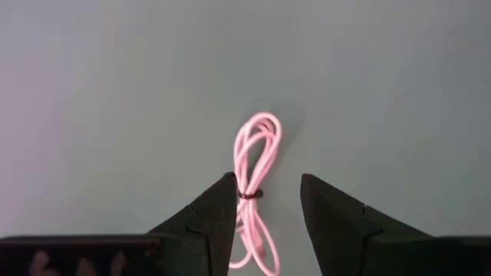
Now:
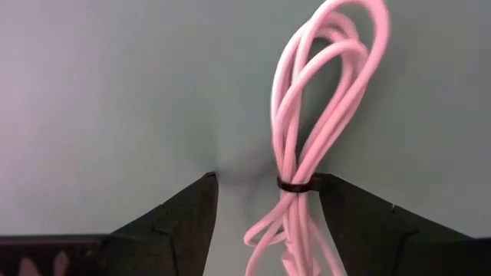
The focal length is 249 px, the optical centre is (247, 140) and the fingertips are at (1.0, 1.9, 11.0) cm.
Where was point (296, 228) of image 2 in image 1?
[250, 219]
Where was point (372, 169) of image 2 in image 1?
[289, 187]
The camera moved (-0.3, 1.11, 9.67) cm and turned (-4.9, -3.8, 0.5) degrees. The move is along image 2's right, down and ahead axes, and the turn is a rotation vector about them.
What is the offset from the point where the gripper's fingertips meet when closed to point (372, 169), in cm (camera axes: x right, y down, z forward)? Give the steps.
Same point in image 1: (289, 187)
Lens distortion: small
Without the rotation = (289, 187) rotated by (4.9, 3.8, -0.5) degrees = (306, 165)
Shift in x = 306 − 372 = -66 px
Pixels from centre = 306 − 247 = 59 px
Depth = (focal length × move right − pixels from centre × move ahead) ÷ shift = (249 × (-0.3) − 59 × 9.67) ÷ (-66) = (-74.7 − 570.53) ÷ (-66) = -645.23 ÷ (-66) = 9.8 cm
Right of the camera = (x − centre x) × depth ÷ focal length = (372 − 247) × 9.8 ÷ 249 = 4.9 cm
Down from the camera = (y − centre y) × depth ÷ focal length = (169 − 140) × 9.8 ÷ 249 = 1.1 cm
From the fingertips = (right, down, depth) − fingertips = (4.9, 1.1, 9.8) − (1.0, 1.9, 11.0) = (3.9, -0.8, -1.2) cm
Between the fingers? maybe
